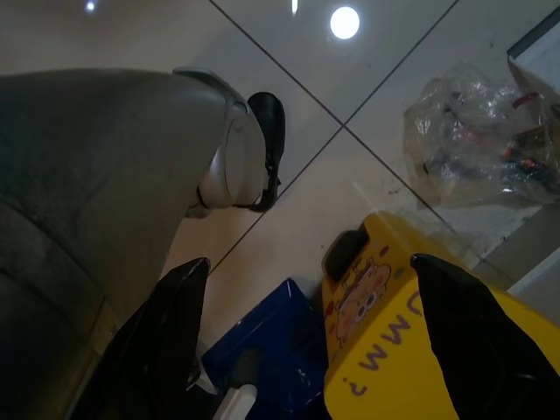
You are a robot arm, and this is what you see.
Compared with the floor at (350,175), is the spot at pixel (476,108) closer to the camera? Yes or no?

yes

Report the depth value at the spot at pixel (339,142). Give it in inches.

23.3 inches

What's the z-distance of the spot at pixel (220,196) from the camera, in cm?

24.3 centimetres

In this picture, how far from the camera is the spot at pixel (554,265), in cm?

52.7 centimetres

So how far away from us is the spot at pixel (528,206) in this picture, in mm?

577 millimetres

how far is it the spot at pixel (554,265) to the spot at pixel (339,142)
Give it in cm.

37.4 centimetres

